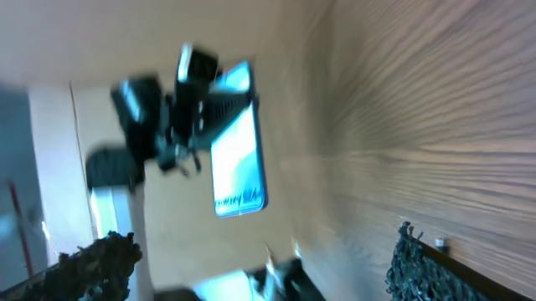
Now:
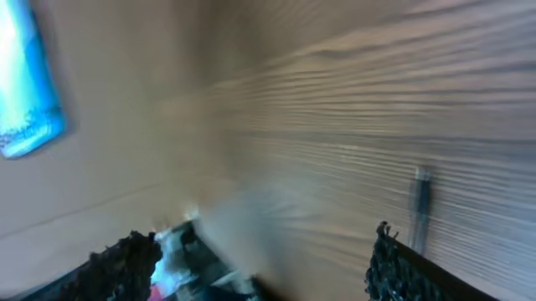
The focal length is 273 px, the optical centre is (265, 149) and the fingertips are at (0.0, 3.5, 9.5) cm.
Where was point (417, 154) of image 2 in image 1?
[438, 228]
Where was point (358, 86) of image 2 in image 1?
[401, 180]
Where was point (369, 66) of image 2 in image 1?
[405, 170]
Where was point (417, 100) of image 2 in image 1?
[433, 196]
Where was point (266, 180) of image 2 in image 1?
[354, 231]
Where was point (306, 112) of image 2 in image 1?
[375, 189]
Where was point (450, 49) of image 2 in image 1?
[445, 172]
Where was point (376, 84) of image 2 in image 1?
[410, 181]
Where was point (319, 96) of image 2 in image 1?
[381, 181]
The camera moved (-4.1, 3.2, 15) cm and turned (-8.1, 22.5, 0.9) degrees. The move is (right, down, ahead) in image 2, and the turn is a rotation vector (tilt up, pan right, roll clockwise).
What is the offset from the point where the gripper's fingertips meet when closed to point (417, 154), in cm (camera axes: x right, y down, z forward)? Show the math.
Same point in image 1: (438, 228)
Lens distortion: small
Without the rotation = (438, 228) rotated by (8.1, -22.5, -0.9) degrees = (311, 178)
Shift in x = 311 - 417 = -106 px
Pixels from centre = 311 - 265 = 46 px
Depth = (focal length * move right - pixels from centre * move ahead) / shift = (273 * (-4.1) - 46 * 15) / (-106) = (-1119.3 - 690) / (-106) = -1809.3 / (-106) = 17.1 cm
Right of the camera = (x - centre x) * depth / focal length = (417 - 265) * 17.1 / 273 = 9.5 cm
Down from the camera = (y - centre y) * depth / focal length = (154 - 149) * 17.1 / 273 = 0.3 cm
From the fingertips = (right, down, depth) - fingertips = (9.5, 0.3, 17.1) - (0.0, 3.5, 9.5) = (9.5, -3.2, 7.6) cm
Would the fingertips close on that exact spot? no
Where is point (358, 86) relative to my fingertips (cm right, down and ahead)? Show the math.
Same point in image 1: (401, 180)
Lens distortion: small
Without the rotation = (401, 180) rotated by (8.1, -22.5, -0.9) degrees = (284, 138)
Shift in x = 284 - 358 = -74 px
Pixels from centre = 284 - 265 = 19 px
Depth = (focal length * move right - pixels from centre * move ahead) / shift = (273 * (-4.1) - 19 * 15) / (-74) = (-1119.3 - 285) / (-74) = -1404.3 / (-74) = 19.0 cm
Right of the camera = (x - centre x) * depth / focal length = (358 - 265) * 19.0 / 273 = 6.5 cm
Down from the camera = (y - centre y) * depth / focal length = (86 - 149) * 19.0 / 273 = -4.4 cm
From the fingertips = (right, down, depth) - fingertips = (6.5, -4.4, 19.0) - (0.0, 3.5, 9.5) = (6.5, -7.9, 9.5) cm
Would the fingertips close on that exact spot? no
